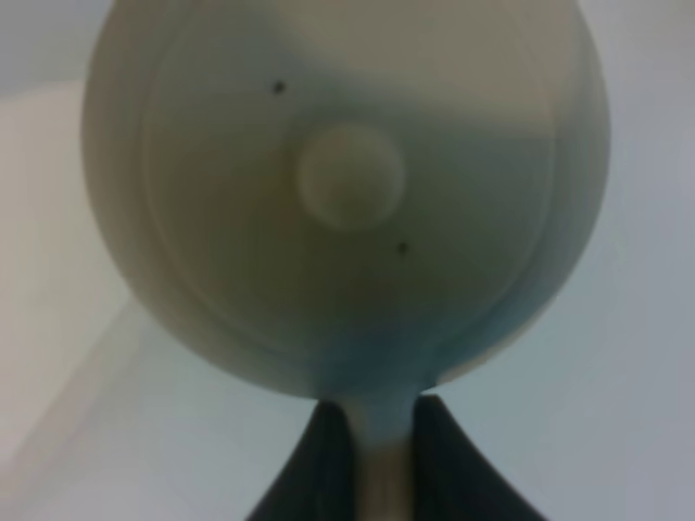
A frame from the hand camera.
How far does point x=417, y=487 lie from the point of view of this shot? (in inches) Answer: 4.1
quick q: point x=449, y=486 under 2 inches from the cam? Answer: No.
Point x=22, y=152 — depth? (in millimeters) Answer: 194
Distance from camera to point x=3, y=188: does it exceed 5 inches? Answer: Yes.
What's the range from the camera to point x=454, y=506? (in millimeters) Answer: 82
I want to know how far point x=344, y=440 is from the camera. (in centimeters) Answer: 10.0
